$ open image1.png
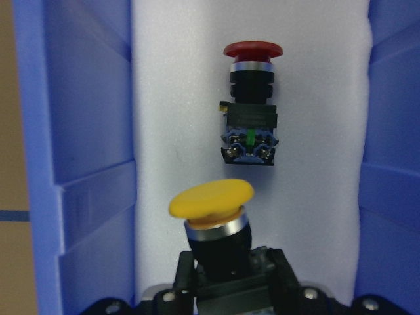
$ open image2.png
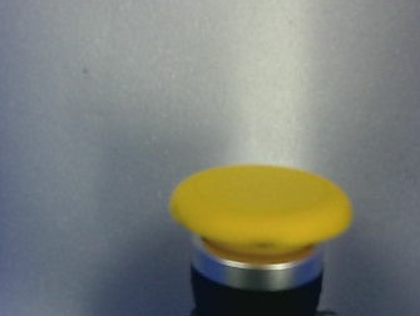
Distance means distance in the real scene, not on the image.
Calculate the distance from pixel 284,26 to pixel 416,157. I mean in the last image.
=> The 3D distance between pixel 284,26 and pixel 416,157 comes to 5.0 cm.
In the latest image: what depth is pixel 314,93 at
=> Looking through the camera, pixel 314,93 is about 15.8 cm away.
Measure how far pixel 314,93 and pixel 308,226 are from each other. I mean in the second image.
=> The 3D distance between pixel 314,93 and pixel 308,226 comes to 4.5 cm.
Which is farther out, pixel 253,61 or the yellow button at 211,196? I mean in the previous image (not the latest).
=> Ranking pixel 253,61 and the yellow button at 211,196 by depth, the farther comes out as pixel 253,61.
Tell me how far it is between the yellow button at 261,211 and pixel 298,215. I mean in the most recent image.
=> The segment joining the yellow button at 261,211 and pixel 298,215 has a length of 0.8 cm.
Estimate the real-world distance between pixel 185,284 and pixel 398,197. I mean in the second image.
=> The segment joining pixel 185,284 and pixel 398,197 has a length of 6.5 cm.
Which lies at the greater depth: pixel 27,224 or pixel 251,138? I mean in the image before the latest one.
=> Between pixel 27,224 and pixel 251,138, the object deeper in the scene is pixel 27,224.
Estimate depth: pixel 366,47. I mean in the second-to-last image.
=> The z-distance from the camera to pixel 366,47 is 21.8 cm.
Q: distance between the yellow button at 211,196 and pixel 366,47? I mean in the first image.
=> The direct distance between the yellow button at 211,196 and pixel 366,47 works out to 16.7 cm.
